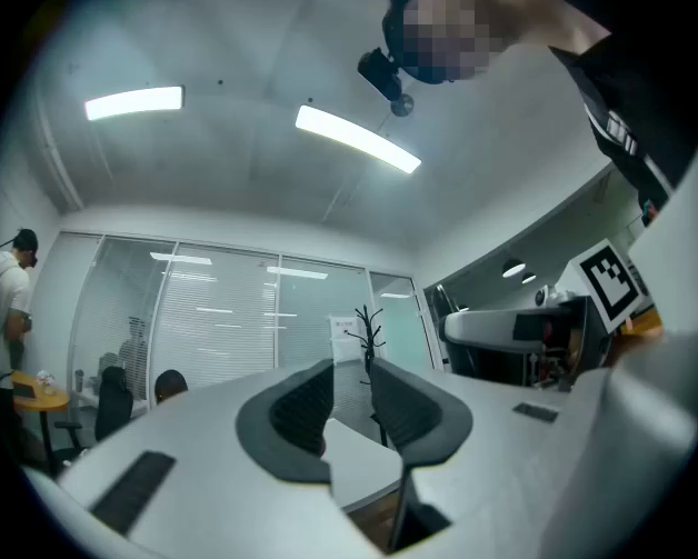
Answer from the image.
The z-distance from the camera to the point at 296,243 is 5.7 feet.
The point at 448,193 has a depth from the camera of 6.9 feet.
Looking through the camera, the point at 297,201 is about 6.5 feet away.
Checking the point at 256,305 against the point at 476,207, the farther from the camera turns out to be the point at 476,207.
